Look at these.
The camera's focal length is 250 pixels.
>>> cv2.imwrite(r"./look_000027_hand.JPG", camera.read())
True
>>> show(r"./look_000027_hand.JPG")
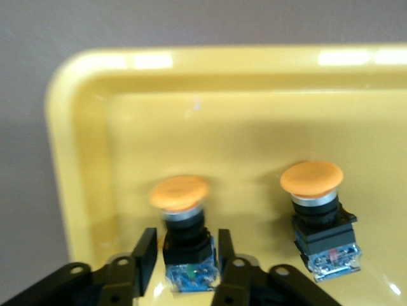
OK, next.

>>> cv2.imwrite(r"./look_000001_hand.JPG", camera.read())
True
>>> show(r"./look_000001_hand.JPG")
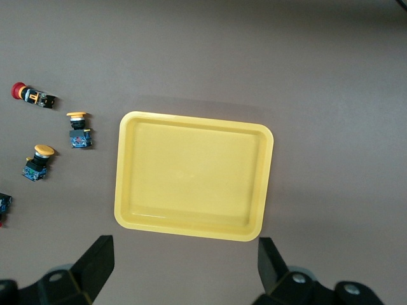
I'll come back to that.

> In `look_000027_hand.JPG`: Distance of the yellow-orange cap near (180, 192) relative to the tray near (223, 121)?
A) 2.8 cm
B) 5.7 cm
B
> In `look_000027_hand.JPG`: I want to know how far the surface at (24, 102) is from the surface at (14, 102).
0.7 cm
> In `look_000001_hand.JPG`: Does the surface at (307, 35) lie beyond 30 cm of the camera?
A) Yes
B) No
A
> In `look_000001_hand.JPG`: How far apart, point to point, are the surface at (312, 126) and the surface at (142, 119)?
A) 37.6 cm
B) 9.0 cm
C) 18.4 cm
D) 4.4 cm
A
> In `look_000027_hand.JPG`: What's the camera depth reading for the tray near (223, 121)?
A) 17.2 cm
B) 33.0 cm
A
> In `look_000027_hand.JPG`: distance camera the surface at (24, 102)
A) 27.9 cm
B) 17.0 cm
B
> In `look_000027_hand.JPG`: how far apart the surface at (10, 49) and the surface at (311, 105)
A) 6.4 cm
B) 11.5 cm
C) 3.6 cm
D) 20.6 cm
D
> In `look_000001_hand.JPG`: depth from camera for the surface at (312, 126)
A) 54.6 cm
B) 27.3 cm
A
